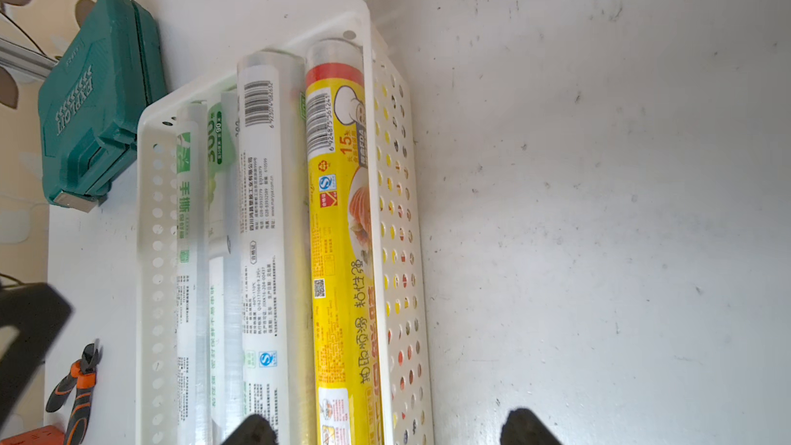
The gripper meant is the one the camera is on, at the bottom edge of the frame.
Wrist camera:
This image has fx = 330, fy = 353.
gripper lateral delta to the white plastic wrap roll at (279,376) - 6.3 cm to the left
required lateral move for the white perforated basket at (405,394) - right
forward gap from the fingertips along the tool axis to the white perforated basket at (405,394) - 7.8 cm
distance from camera to the white plastic wrap roll at (279,376) - 20.3 cm
